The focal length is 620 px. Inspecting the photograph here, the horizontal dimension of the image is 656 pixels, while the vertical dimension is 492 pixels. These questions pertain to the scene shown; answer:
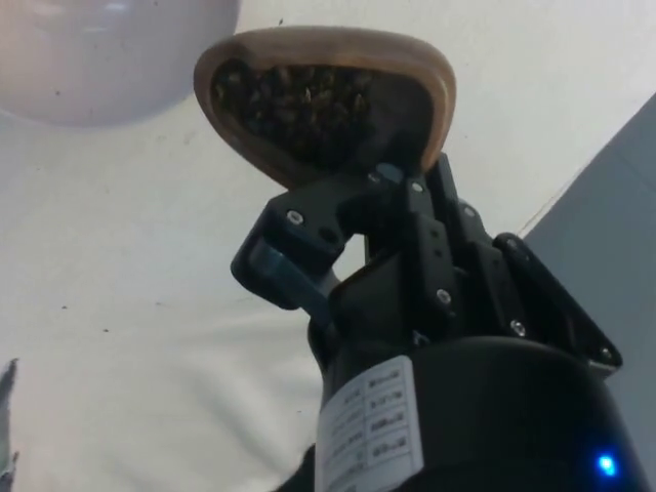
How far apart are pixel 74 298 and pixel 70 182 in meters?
0.106

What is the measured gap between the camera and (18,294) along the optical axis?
1.357ft

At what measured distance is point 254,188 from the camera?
17.11 inches

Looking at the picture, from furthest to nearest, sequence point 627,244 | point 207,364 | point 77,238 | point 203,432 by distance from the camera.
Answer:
point 627,244 → point 203,432 → point 207,364 → point 77,238

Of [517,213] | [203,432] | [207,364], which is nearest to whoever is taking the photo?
[207,364]

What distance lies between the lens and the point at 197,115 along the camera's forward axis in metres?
0.369

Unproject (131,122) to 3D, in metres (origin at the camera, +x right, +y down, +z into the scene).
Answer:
(-0.092, -0.063, 0.291)

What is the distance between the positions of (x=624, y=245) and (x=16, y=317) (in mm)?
1106

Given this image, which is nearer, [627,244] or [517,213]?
[517,213]

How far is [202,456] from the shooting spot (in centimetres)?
71.9

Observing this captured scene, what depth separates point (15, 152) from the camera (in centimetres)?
33.7

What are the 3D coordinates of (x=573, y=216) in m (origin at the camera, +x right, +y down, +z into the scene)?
(0.496, -0.082, 1.278)

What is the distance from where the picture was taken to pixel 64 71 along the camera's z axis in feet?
0.947

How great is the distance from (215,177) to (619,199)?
1.031 metres

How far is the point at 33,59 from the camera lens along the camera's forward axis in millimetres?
280

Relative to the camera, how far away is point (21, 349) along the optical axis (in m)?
0.453

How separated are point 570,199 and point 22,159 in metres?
1.154

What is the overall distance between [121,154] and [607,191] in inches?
43.28

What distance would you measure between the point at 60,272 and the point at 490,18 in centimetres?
32.9

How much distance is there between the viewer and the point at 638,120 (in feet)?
3.956

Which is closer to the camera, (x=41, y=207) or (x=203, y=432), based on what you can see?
(x=41, y=207)

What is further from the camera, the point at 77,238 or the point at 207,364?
the point at 207,364

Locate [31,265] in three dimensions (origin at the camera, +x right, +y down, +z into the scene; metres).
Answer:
(-0.190, 0.006, 0.400)
